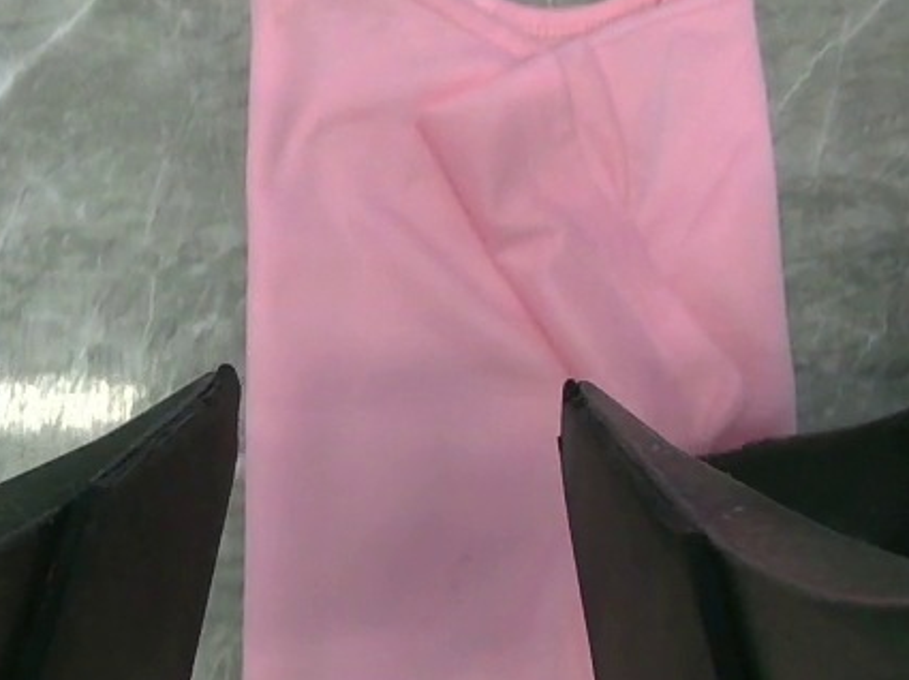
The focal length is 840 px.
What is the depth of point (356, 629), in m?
0.276
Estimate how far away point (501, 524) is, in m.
0.296
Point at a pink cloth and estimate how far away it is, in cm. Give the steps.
Position in the image: (512, 199)
Opposite edges: (246, 360), (790, 364)
Span in pixels = sqrt((790 - 246)^2 + (364 - 360)^2) = 544 px
True span: about 20.2 cm
Depth = focal length * true span / span in pixels = 840 * 20.2 / 544 = 31.2 cm
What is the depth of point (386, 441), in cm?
28.7
